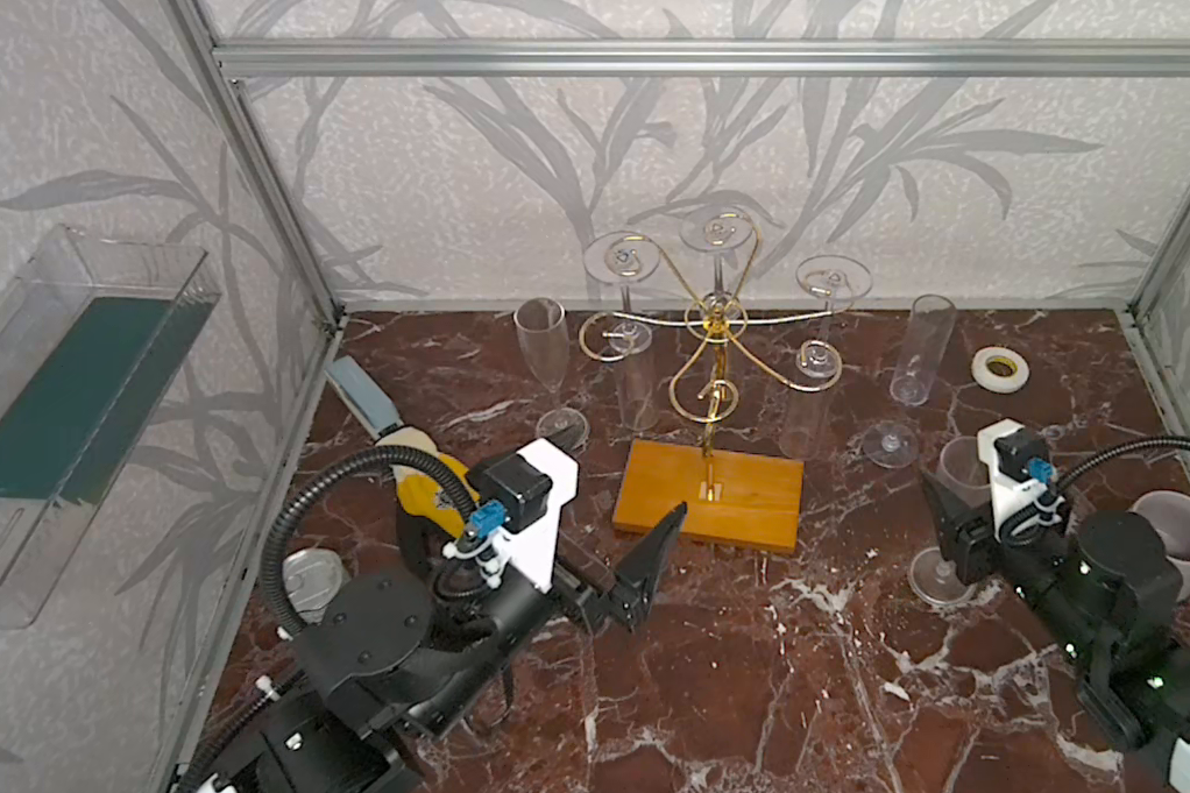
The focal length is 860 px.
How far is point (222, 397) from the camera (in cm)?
102.4
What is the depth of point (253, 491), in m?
1.091
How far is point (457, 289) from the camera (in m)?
1.259
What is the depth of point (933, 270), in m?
1.249
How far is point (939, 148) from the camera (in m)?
1.093
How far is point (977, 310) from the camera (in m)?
1.246
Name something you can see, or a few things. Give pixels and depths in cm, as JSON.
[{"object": "front-left clear wine glass", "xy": [543, 323], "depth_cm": 94.2}, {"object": "back-right clear wine glass", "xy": [834, 281], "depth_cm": 80.2}, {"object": "front-centre clear wine glass", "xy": [929, 318], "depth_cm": 91.5}, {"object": "white tape roll", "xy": [997, 369], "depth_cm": 115.9}, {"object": "back-left clear wine glass", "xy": [623, 260], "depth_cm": 80.1}, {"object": "back-centre clear wine glass", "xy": [724, 233], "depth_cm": 82.6}]
